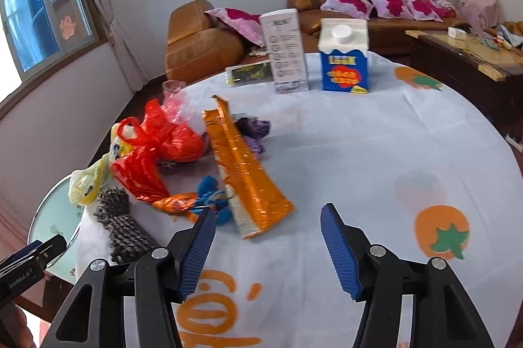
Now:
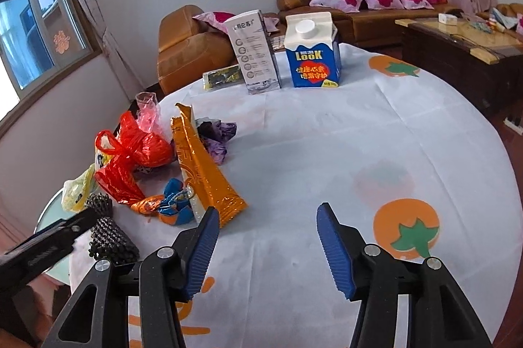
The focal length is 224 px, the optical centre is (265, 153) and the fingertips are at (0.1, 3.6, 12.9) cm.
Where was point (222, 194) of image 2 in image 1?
[269, 196]
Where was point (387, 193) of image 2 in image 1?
[424, 199]
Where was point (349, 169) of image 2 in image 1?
[387, 174]
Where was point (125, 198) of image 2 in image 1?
[146, 194]
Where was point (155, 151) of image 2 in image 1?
[189, 145]
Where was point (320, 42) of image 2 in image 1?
[355, 48]
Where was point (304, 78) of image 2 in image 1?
[334, 82]
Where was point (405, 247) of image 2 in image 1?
[442, 249]
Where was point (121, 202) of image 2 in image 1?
[141, 198]
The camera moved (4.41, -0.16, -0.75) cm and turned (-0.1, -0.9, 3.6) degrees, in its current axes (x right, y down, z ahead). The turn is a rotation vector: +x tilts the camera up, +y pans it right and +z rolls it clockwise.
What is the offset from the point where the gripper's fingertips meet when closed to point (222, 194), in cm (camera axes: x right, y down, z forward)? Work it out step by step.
In image 1: (269, 196)
Lens distortion: small
Corrected for the turn = (269, 196) rotated by (0.1, 0.9, -3.6) degrees = (275, 195)
Shift in x = 275 - 222 = 53 px
Pixels from centre = 275 - 265 = 10 px
Depth = (focal length * move right - pixels from centre * move ahead) / shift = (224 * 4.41 - 10 * (-0.75)) / 53 = (987.84 - (-7.5)) / 53 = 995.34 / 53 = 18.8 cm
Right of the camera = (x - centre x) * depth / focal length = (222 - 265) * 18.8 / 224 = -3.6 cm
Down from the camera = (y - centre y) * depth / focal length = (194 - 153) * 18.8 / 224 = 3.4 cm
From the fingertips = (right, down, depth) - fingertips = (-3.6, 3.4, 18.8) - (0.1, 3.6, 12.9) = (-3.7, -0.2, 5.9) cm
Between the fingers? no
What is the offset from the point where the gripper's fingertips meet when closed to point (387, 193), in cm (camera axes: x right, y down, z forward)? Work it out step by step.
In image 1: (424, 199)
Lens distortion: too large to triangulate
Estimated depth: about 16.3 cm
Right of the camera: about 10.1 cm
Down from the camera: about 3.3 cm
From the fingertips = (right, down, depth) - fingertips = (10.1, 3.3, 16.3) - (0.1, 3.6, 12.9) = (10.0, -0.3, 3.4) cm
Between the fingers? no
